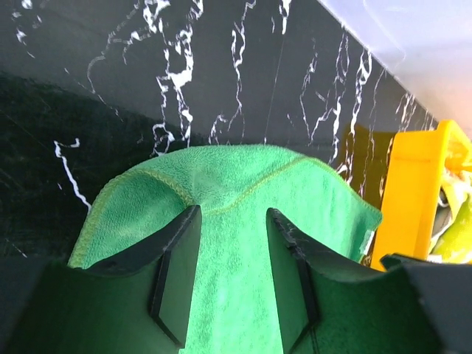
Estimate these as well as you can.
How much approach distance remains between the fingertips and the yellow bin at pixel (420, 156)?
15.8 cm or so.
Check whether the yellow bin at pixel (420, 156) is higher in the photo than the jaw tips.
Yes.
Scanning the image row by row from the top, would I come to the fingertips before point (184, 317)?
Yes.
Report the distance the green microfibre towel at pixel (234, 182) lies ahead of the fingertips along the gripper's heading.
I'd say 3.9 cm.
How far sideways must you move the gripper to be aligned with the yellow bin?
It's 21.7 cm to the right.
